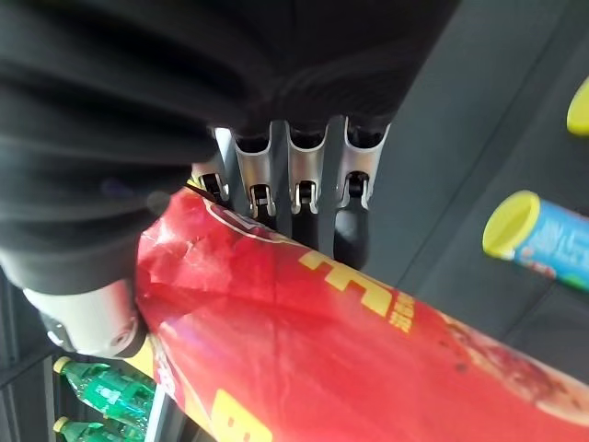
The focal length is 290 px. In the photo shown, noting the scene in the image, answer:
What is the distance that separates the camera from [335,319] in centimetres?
8.9

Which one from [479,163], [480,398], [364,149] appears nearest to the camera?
[480,398]

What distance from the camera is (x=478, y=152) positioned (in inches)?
17.67

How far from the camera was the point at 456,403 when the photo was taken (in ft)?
0.254

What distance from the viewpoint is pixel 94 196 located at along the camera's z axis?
0.182 ft

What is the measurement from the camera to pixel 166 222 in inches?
4.17

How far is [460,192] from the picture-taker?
47.5 centimetres

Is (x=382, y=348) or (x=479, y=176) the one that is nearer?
(x=382, y=348)

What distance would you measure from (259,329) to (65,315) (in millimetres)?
49

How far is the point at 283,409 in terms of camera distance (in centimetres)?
7.2

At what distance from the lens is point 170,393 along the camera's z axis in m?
0.095

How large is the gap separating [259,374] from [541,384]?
7.9cm

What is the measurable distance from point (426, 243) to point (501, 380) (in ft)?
1.581

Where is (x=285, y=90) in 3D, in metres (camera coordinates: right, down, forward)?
(0.001, -0.034, 0.068)

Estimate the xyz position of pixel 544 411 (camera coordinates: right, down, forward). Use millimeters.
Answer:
(69, 46, 75)

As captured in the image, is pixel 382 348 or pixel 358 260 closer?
pixel 382 348

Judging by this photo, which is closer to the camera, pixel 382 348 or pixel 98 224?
pixel 98 224

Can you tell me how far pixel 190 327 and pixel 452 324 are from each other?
0.267 ft

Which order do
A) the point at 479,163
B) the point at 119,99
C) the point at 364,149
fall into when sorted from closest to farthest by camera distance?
the point at 119,99 → the point at 364,149 → the point at 479,163

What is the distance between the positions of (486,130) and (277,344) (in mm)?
508

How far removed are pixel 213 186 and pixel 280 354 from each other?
9.1 centimetres

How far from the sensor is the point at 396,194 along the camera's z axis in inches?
20.04

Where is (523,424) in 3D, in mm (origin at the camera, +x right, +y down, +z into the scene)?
(62, 49, 73)
